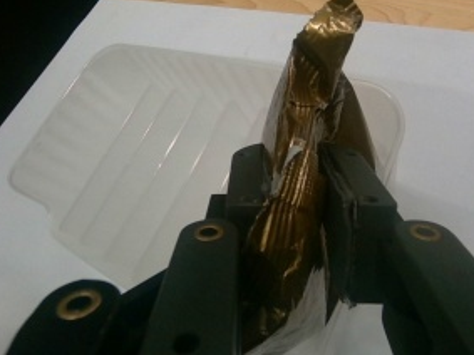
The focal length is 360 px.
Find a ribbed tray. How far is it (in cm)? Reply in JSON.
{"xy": [126, 146], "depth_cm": 27.3}
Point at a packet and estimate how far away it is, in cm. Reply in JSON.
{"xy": [303, 154], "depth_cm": 8.4}
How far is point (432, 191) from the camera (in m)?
0.23
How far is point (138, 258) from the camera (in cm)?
22.9
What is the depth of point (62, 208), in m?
0.27
